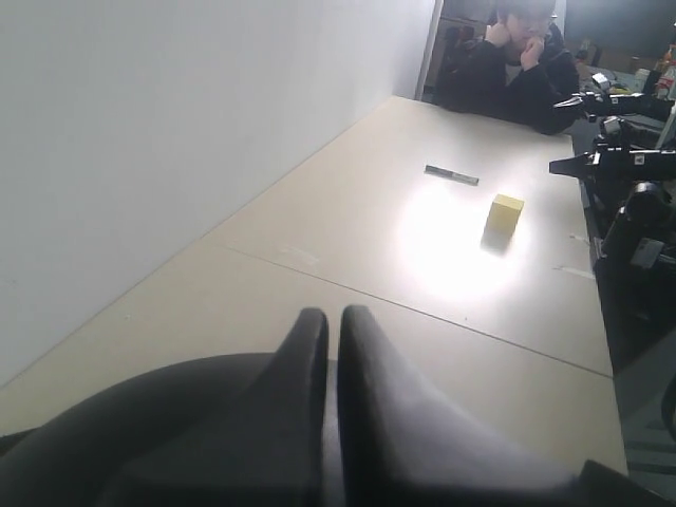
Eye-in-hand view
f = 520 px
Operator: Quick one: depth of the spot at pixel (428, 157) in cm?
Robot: The camera is separated from the spot at pixel (428, 157) by 142.8 centimeters.
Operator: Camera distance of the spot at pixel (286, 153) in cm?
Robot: The spot at pixel (286, 153) appears at a camera distance of 112.2 centimeters.
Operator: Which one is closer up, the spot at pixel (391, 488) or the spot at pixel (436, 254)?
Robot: Checking the spot at pixel (391, 488) against the spot at pixel (436, 254), the one with less depth is the spot at pixel (391, 488).
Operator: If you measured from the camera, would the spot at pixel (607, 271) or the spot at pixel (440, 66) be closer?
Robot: In the depth comparison of the spot at pixel (607, 271) and the spot at pixel (440, 66), the closer one is the spot at pixel (607, 271).
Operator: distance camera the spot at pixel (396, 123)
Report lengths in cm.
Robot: As far as I can tell, the spot at pixel (396, 123) is 166.4 centimeters from the camera.
